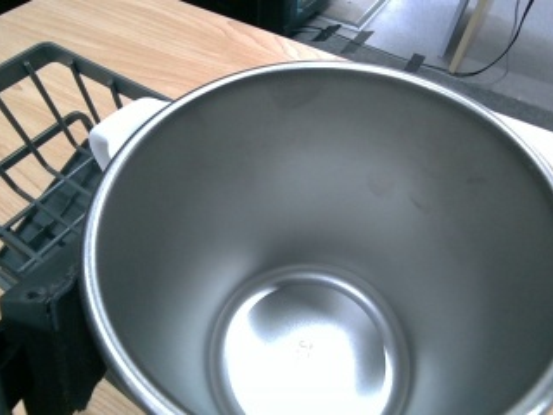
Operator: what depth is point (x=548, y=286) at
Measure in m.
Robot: From where the picture was taken, point (x=548, y=286) is about 0.069 meters away.
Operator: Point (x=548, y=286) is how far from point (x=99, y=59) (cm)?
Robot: The distance of point (x=99, y=59) from point (x=548, y=286) is about 38.9 centimeters.
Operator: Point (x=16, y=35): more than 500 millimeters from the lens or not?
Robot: no
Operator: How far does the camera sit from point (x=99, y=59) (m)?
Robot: Point (x=99, y=59) appears at a camera distance of 0.353 meters.
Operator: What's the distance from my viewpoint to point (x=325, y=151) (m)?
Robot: In this image, the depth of point (x=325, y=151) is roughly 0.101 meters.
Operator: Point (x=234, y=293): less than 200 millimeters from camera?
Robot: yes
